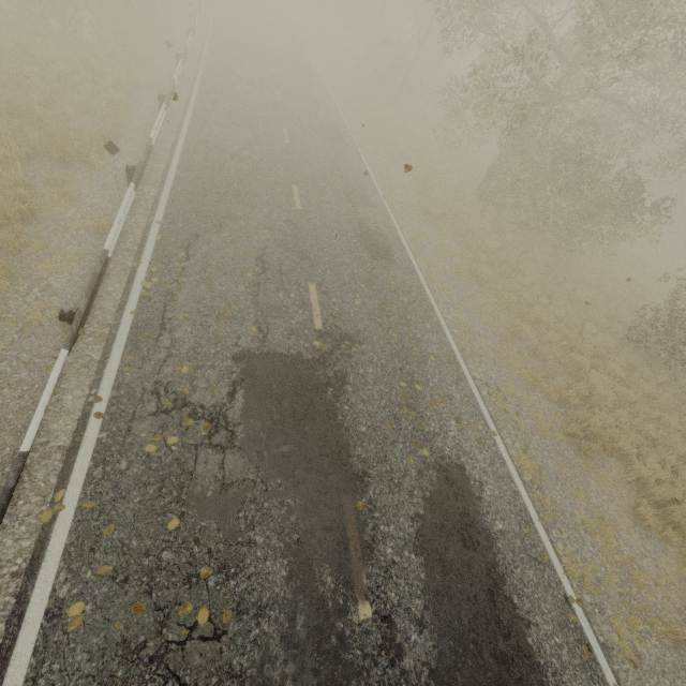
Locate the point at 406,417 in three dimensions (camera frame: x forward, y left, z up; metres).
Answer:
(6.70, -1.24, -1.45)

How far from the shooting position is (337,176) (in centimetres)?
1315

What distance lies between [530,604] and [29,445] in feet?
24.7

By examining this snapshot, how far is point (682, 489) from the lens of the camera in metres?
8.09

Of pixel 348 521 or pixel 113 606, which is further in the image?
pixel 348 521

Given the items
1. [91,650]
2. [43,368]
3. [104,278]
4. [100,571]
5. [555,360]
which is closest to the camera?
[91,650]

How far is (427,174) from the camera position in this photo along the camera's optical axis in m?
15.8

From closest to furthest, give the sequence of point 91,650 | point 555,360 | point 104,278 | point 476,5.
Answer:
1. point 91,650
2. point 104,278
3. point 555,360
4. point 476,5

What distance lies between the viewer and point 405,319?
8742 mm

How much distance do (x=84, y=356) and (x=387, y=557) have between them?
577cm

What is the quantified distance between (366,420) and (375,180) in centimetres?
1154

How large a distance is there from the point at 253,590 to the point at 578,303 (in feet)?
45.9

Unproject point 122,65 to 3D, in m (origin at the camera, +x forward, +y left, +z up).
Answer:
(13.22, 8.49, 10.68)

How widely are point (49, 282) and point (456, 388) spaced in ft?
27.8

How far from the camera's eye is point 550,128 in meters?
12.8

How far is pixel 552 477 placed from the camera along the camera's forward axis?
7215 mm

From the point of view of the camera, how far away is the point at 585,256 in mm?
16328

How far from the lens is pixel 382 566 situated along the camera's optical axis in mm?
4836

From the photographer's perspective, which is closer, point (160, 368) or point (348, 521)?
point (348, 521)

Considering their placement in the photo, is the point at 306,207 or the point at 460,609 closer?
the point at 460,609

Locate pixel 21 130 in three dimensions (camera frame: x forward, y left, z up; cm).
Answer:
(945, 884, 586)

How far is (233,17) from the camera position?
26438mm
